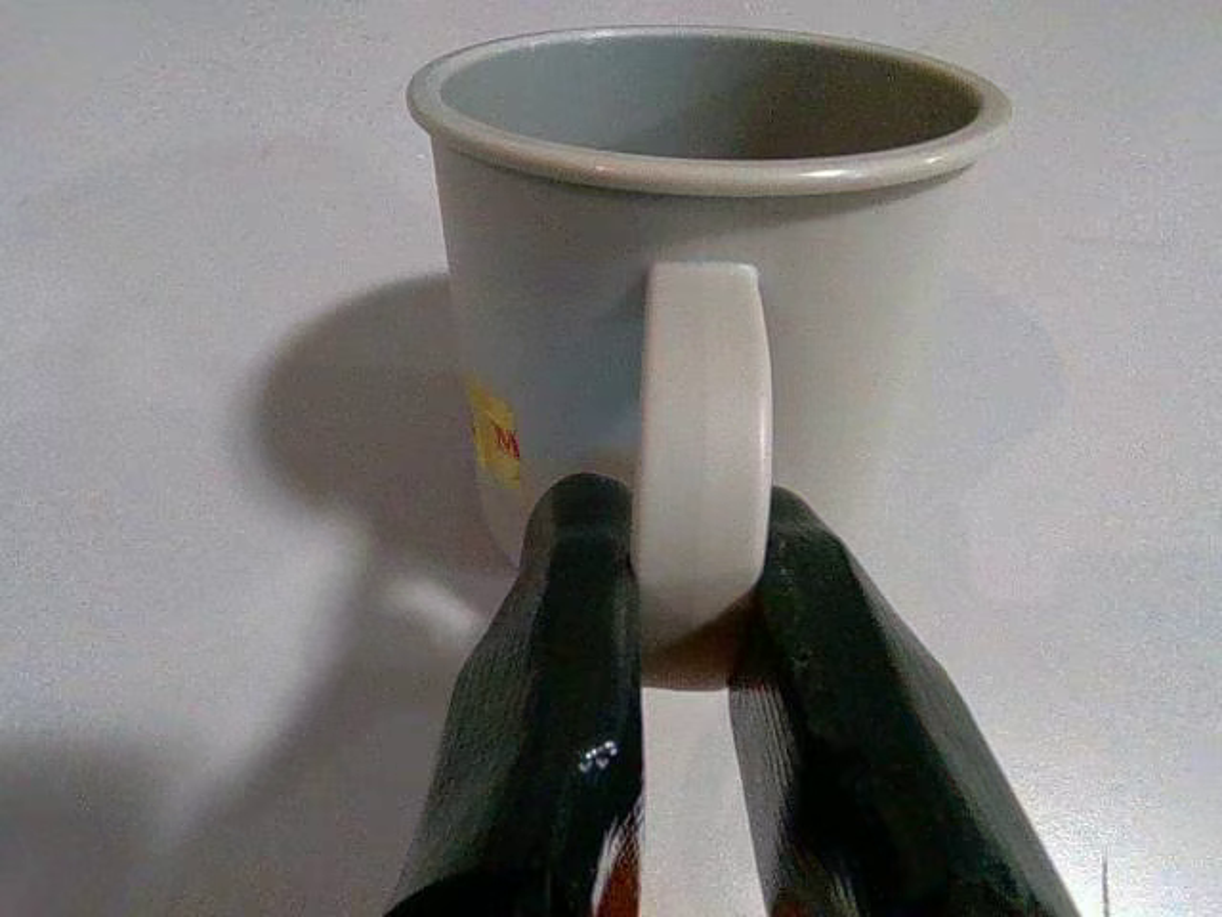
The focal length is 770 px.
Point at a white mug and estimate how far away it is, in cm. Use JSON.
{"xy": [694, 218], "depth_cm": 8.8}
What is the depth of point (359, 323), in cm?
18.0
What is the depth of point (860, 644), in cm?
6.3
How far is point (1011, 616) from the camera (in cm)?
14.4
